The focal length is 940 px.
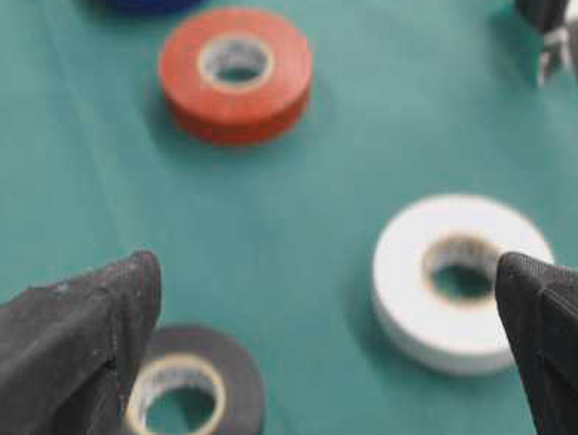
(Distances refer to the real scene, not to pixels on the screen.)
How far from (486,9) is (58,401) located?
0.45 metres

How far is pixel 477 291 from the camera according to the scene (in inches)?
16.25

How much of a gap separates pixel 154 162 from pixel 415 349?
158 mm

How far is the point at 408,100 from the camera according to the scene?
1.576 feet

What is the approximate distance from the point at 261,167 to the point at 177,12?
117mm

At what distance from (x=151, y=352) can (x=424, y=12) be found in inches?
9.95

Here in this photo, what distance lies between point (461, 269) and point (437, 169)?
0.191 feet

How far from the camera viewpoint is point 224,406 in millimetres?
365

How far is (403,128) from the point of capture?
1.540ft

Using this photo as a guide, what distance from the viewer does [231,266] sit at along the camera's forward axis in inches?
16.64

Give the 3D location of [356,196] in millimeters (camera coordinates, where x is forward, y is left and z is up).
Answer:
(445, -32, 10)

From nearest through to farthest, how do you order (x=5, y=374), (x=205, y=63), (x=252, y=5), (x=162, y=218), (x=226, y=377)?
(x=5, y=374), (x=226, y=377), (x=162, y=218), (x=205, y=63), (x=252, y=5)

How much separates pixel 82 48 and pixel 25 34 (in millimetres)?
33

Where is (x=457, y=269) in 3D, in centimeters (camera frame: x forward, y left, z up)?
(41.9, -7.5, -2.3)

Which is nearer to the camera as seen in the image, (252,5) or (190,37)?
(190,37)

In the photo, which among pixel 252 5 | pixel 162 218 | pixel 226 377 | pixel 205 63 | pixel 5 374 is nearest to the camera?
pixel 5 374

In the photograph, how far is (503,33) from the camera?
1.651 ft

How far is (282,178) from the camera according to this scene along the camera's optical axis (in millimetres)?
452

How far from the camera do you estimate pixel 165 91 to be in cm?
46.3

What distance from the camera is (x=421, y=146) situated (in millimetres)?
463

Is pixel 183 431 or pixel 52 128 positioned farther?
pixel 52 128

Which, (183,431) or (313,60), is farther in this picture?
(313,60)

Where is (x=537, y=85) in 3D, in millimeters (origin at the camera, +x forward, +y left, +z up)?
(482, -127, 68)
